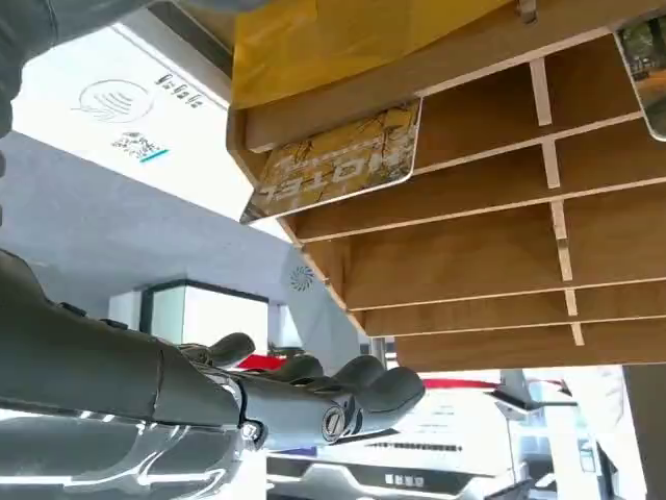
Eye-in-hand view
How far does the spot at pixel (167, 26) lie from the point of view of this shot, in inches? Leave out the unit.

6.5

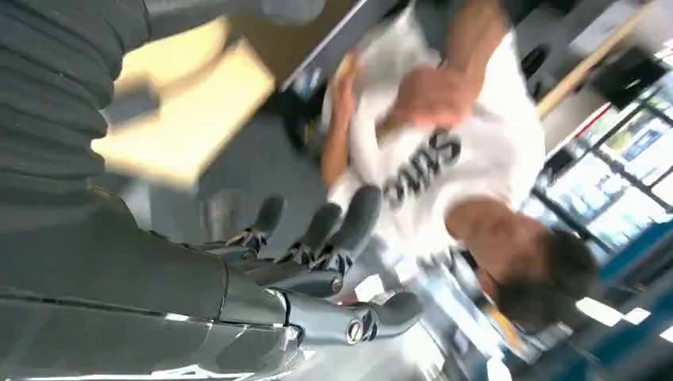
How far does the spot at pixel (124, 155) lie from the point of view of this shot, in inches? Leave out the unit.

20.0

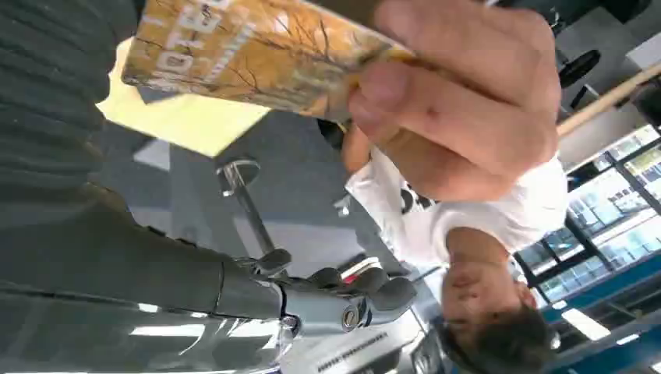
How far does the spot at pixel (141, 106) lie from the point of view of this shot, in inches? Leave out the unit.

16.9

